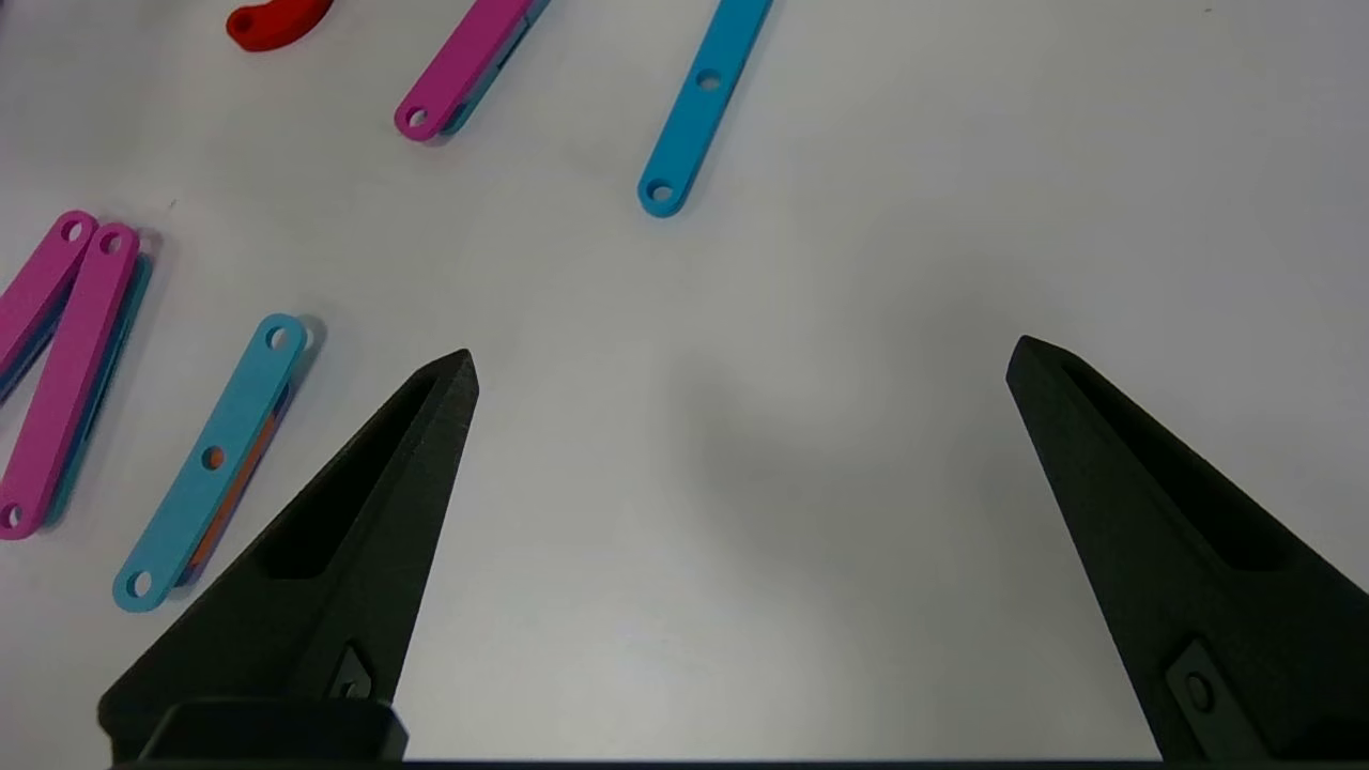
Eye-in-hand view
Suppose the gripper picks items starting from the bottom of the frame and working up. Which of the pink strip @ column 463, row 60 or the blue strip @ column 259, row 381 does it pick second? the pink strip
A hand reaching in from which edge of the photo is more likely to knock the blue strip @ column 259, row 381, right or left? left
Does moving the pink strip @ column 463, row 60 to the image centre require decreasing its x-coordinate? no
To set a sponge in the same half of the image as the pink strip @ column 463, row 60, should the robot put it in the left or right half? left
